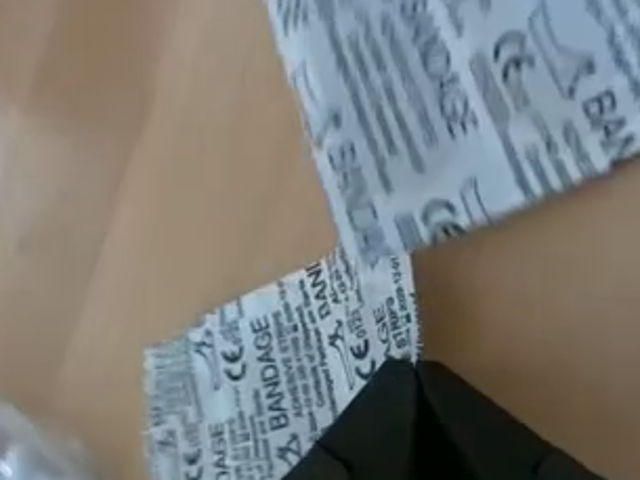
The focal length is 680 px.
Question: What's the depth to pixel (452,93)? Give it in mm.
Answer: Looks like 122 millimeters.

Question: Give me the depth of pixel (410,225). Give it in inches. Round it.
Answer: Close to 5 inches.

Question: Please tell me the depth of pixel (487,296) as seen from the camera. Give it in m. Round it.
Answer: Roughly 0.12 meters from the viewpoint.

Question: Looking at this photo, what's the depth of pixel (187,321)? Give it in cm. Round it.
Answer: 16 centimeters, roughly.

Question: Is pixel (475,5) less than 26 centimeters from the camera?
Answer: Yes.

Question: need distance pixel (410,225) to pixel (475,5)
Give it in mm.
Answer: It comes to 41 millimeters.

